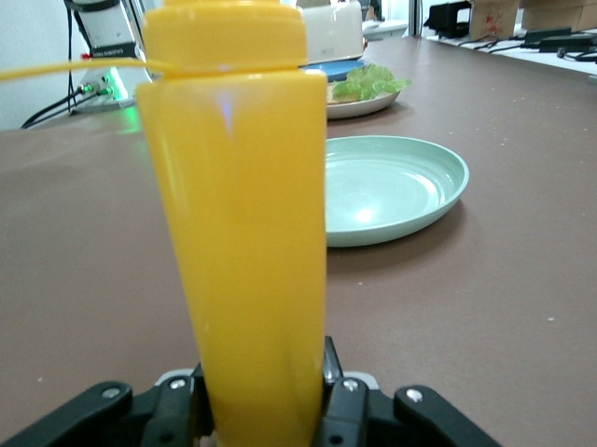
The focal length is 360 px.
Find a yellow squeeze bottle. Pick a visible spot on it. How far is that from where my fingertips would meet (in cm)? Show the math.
Where the fingertips would meet: at (276, 356), depth ≈ 16.4 cm
Yellow squeeze bottle: at (235, 121), depth ≈ 6.8 cm
Forward = object depth - fingertip depth = 6.8 - 16.4 = -9.6 cm
Right of the fingertips ≈ -0.1 cm
Down from the fingertips ≈ -7.9 cm
Total distance = √(forward² + right² + down²) = √((-9.6)² + (-0.1)² + (-7.9)²) = 12.4 cm
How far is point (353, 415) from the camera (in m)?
0.098
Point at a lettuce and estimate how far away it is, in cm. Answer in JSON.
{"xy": [366, 81], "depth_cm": 60.7}
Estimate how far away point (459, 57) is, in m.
0.933
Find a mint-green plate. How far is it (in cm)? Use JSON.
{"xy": [390, 185], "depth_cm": 33.3}
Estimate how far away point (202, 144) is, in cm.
6.9
